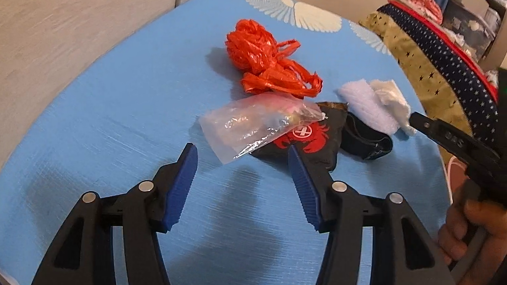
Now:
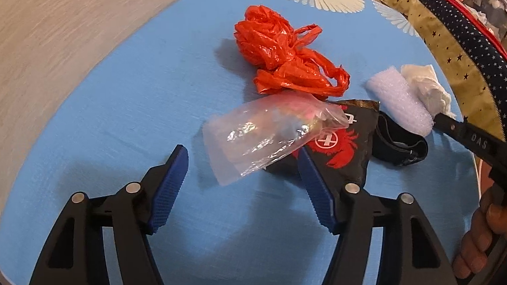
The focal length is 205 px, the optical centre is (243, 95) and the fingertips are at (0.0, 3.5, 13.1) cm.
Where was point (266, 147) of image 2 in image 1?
[254, 133]
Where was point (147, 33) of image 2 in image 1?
[145, 36]
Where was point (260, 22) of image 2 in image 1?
[249, 33]
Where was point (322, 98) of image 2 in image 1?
[299, 97]
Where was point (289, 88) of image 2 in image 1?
[271, 89]
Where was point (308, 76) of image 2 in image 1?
[287, 79]
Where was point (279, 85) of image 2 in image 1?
[263, 85]
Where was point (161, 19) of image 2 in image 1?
[157, 24]
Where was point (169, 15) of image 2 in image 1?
[165, 22]
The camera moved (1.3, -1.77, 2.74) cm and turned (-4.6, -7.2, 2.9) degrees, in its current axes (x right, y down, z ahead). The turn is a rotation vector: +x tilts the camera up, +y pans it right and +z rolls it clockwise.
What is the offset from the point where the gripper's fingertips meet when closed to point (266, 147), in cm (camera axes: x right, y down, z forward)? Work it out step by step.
In image 1: (254, 133)
Lens distortion: small
Without the rotation = (254, 133) rotated by (4.6, 7.2, -2.9) degrees = (281, 115)
Shift in y = 115 - 147 = -32 px
Pixels from centre = 115 - 95 = 20 px
Depth = (focal length × move down - pixels from centre × move ahead) / shift = (205 × (-1.77) - 20 × 2.74) / (-32) = (-362.85 - 54.8) / (-32) = -417.65 / (-32) = 13.1 cm
Right of the camera = (x - centre x) × depth / focal length = (266 - 243) × 13.1 / 205 = 1.5 cm
Down from the camera = (y - centre y) × depth / focal length = (147 - 95) × 13.1 / 205 = 3.3 cm
Offset = (right, down, depth) - fingertips = (1.5, 3.3, 13.1) - (0.0, 3.5, 13.1) = (1.5, -0.2, 0.0) cm
If I closed now, would that point be between the fingertips? yes
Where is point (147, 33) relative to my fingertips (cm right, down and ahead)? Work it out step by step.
In image 1: (145, 36)
Lens distortion: too large to triangulate
Estimated depth ≈ 21.6 cm
Right of the camera ≈ -11.4 cm
Down from the camera ≈ -7.3 cm
Offset = (right, down, depth) - fingertips = (-11.4, -7.3, 21.6) - (0.0, 3.5, 13.1) = (-11.4, -10.8, 8.5) cm
If I closed now, would that point be between the fingertips? no
